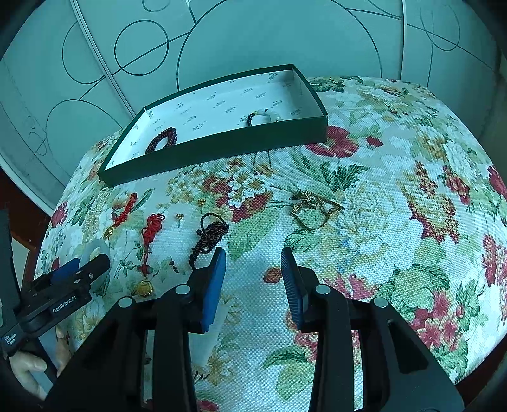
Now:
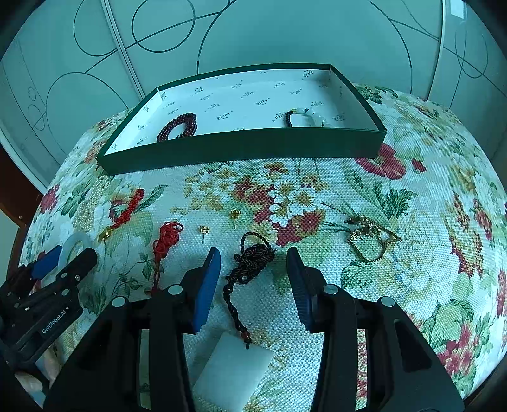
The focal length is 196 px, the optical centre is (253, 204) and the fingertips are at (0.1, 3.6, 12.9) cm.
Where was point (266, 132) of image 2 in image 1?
[228, 134]
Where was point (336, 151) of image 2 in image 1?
[286, 141]
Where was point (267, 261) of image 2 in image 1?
[222, 233]
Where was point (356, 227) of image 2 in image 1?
[300, 201]
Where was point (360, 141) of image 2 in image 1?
[306, 129]
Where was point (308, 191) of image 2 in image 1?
[260, 177]
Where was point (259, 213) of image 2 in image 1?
[220, 200]
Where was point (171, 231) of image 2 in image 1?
[155, 220]
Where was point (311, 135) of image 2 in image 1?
[264, 130]
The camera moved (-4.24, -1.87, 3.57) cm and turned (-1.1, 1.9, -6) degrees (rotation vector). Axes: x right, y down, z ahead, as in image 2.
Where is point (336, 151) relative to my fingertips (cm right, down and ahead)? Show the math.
Same point in image 1: (286, 141)
Lens distortion: too large to triangulate
Depth: about 16.7 cm
Right of the camera: about 7.8 cm
Down from the camera: about -4.9 cm
Offset = (right, down, depth) - fingertips = (7.8, -4.9, 16.7) - (0.1, 3.6, 12.9) = (7.7, -8.5, 3.8) cm
Between the fingers? no
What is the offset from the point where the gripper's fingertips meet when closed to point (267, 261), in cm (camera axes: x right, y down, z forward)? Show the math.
Same point in image 1: (222, 233)
Lens distortion: small
With the camera's turn undone = (222, 233) rotated by (1.1, -1.9, 6) degrees = (213, 226)
Shift in x = 213 - 267 = -54 px
Pixels from centre = 213 - 253 = -40 px
Depth = (focal length * move right - pixels from centre * move ahead) / shift = (196 * (-4.24) - (-40) * 3.57) / (-54) = (-831.04 - (-142.8)) / (-54) = -688.24 / (-54) = 12.7 cm
Right of the camera = (x - centre x) * depth / focal length = (267 - 253) * 12.7 / 196 = 0.9 cm
Down from the camera = (y - centre y) * depth / focal length = (261 - 204) * 12.7 / 196 = 3.7 cm
Offset = (right, down, depth) - fingertips = (0.9, 3.7, 12.7) - (0.1, 3.6, 12.9) = (0.8, 0.1, -0.2) cm
Between the fingers? yes
